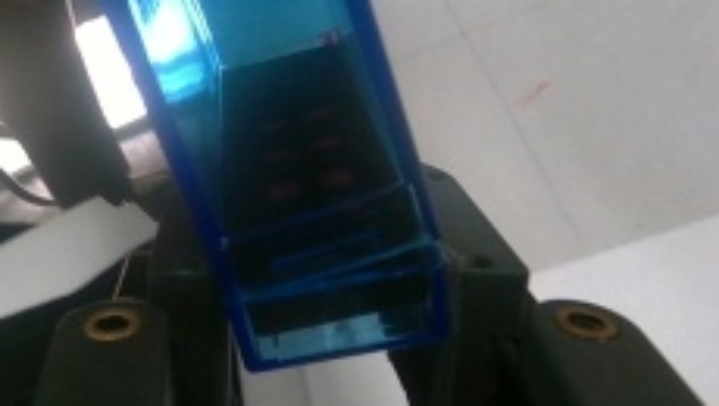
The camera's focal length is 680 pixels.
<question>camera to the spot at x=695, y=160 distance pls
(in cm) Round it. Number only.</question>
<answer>21</answer>
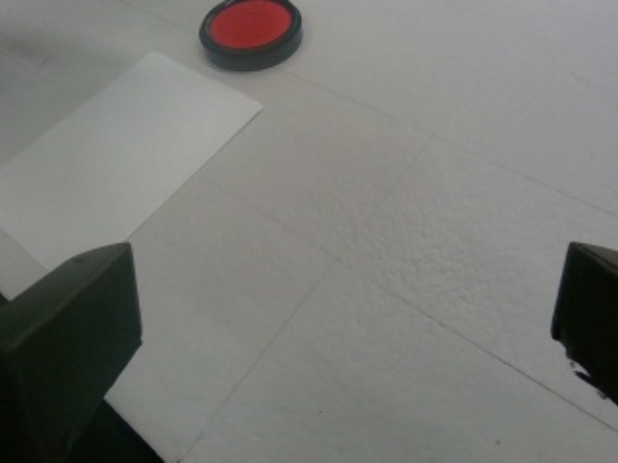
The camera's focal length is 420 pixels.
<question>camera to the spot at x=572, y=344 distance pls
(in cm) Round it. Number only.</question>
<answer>9</answer>
